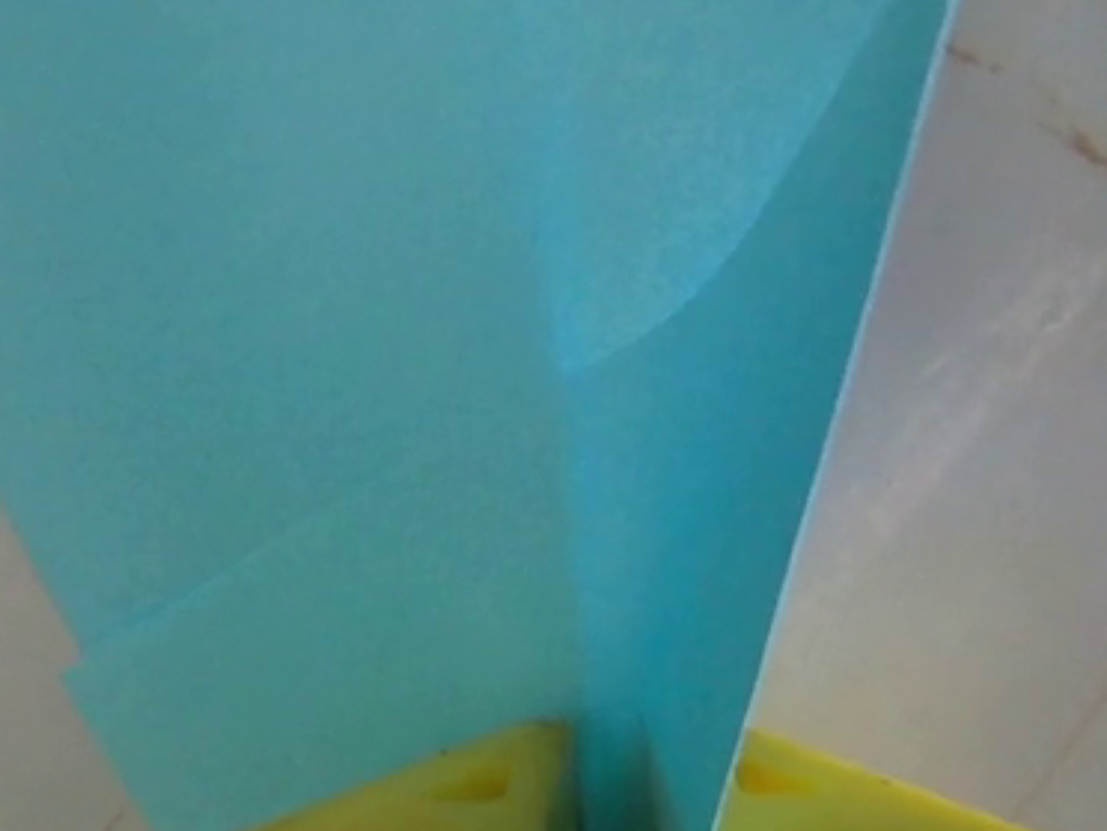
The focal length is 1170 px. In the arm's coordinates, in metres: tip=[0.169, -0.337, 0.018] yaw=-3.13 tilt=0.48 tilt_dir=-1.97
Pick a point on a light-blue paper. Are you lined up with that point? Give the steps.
Light-blue paper: at (346, 69)
Where the gripper would land: (622, 779)
Error right in the image ≈ -0.020 m
Error up in the image ≈ 0.056 m
Image right, in the arm's axes = (cos(yaw), sin(yaw)) = (cos(-3.13), sin(-3.13)) = (-1.000, -0.012)
Image up, in the arm's axes = (-sin(yaw), cos(yaw)) = (0.012, -1.000)
Move = error right × image right + error up × image up = -0.020 × (-1.000, -0.012) + 0.056 × (0.012, -1.000) = (0.021, -0.056) m
Goal = tip + move = (0.169, -0.337) + (0.021, -0.056) = (0.190, -0.393) m
Distance to move = √(0.021² + (-0.056)²) = 0.060 m
Lined up (within 0.02 m)? 0.060 ≥ 0.02, so no
